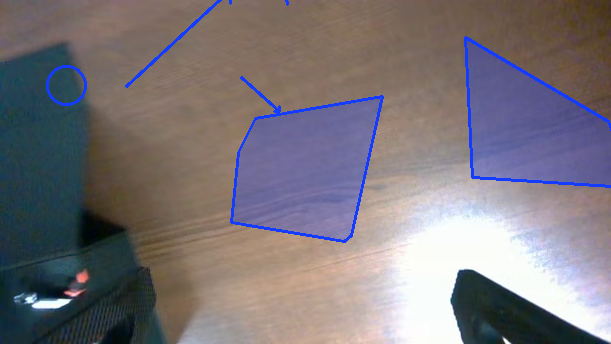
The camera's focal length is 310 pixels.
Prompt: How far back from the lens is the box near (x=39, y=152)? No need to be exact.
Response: Around 39 centimeters.

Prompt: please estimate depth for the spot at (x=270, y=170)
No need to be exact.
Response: Around 37 centimeters.

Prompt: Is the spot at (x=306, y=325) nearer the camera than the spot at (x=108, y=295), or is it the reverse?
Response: The spot at (x=108, y=295).

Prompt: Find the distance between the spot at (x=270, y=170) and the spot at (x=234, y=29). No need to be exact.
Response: Around 17 centimeters.

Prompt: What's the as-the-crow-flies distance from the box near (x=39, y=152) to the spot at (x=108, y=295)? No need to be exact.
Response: Around 43 centimeters.

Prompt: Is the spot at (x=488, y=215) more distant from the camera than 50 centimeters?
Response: No.

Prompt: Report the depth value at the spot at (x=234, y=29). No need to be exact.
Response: Around 36 centimeters.

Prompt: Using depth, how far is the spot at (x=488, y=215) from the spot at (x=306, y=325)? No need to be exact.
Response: Around 26 centimeters.

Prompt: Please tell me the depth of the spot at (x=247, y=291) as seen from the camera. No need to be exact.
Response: Around 39 centimeters.

